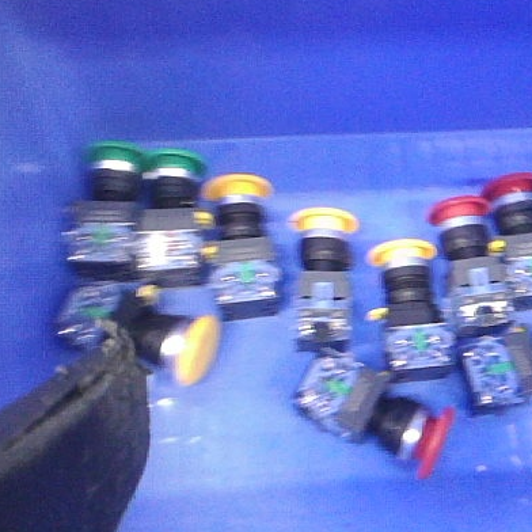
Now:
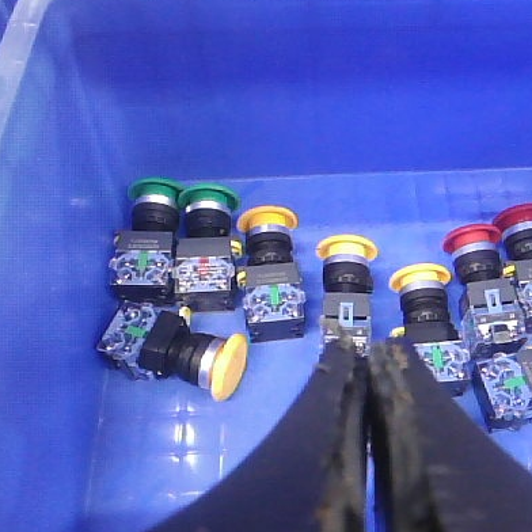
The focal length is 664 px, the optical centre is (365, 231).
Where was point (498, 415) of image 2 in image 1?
[482, 402]
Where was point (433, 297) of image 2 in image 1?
[416, 276]
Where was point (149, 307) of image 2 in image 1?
[110, 285]
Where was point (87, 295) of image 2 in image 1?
[39, 269]
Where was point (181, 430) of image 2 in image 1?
hidden
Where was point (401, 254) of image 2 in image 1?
[382, 224]
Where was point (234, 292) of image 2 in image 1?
[202, 268]
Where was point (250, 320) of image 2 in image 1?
[220, 301]
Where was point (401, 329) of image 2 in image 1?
[381, 309]
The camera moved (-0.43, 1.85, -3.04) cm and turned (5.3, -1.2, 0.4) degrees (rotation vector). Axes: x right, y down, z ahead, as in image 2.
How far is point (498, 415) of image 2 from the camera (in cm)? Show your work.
Same point in image 1: (482, 402)
Lens distortion: small
With the camera's turn undone = (482, 402) rotated by (-5.3, 1.2, -0.4) degrees = (501, 469)
Shift in y = 469 − 415 = 54 px
Pixels from centre = 469 − 231 = 238 px
Depth = (focal length × move down − pixels from centre × move ahead) / shift = (664 × 1.85 − 238 × (-3.04)) / 54 = (1228.4 − (-723.52)) / 54 = 1951.92 / 54 = 36.1 cm
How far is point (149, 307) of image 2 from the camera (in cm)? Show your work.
Same point in image 1: (110, 285)
Lens distortion: small
With the camera's turn undone = (110, 285) rotated by (-5.3, 1.2, -0.4) degrees = (123, 349)
Shift in y = 349 − 307 = 42 px
Pixels from centre = 349 − 231 = 118 px
Depth = (focal length × move down − pixels from centre × move ahead) / shift = (664 × 1.85 − 118 × (-3.04)) / 42 = (1228.4 − (-358.72)) / 42 = 1587.12 / 42 = 37.8 cm
